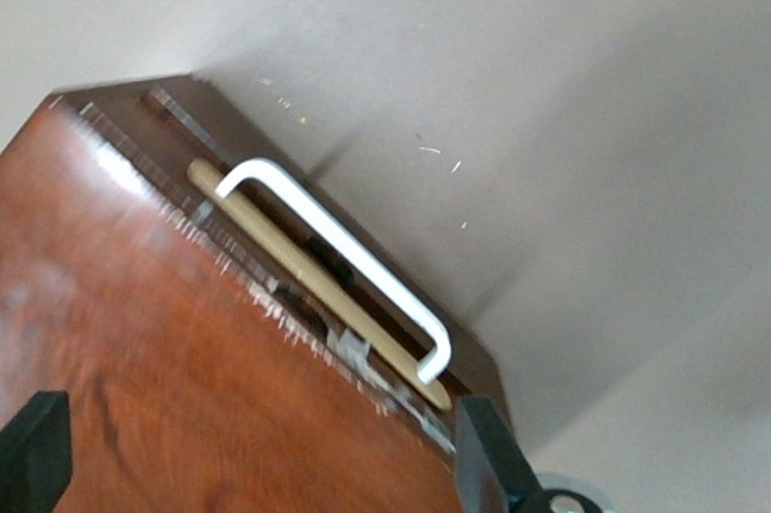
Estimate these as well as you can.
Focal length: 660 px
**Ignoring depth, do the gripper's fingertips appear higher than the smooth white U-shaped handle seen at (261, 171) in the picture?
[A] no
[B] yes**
A

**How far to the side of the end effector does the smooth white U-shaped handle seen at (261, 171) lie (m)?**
0.015m to the left

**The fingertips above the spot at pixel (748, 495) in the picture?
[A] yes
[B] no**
A

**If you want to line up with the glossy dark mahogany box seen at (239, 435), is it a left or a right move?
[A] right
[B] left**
B

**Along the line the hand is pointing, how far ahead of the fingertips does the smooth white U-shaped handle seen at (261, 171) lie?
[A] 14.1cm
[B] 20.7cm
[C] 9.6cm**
B

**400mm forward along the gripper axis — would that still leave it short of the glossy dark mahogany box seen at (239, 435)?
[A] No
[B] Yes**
A

